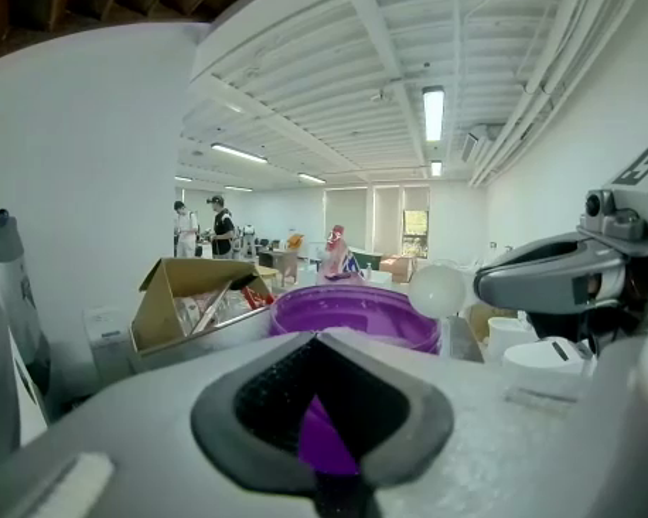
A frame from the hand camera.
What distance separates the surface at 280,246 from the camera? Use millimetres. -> 4534
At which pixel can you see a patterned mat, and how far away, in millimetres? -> no patterned mat visible
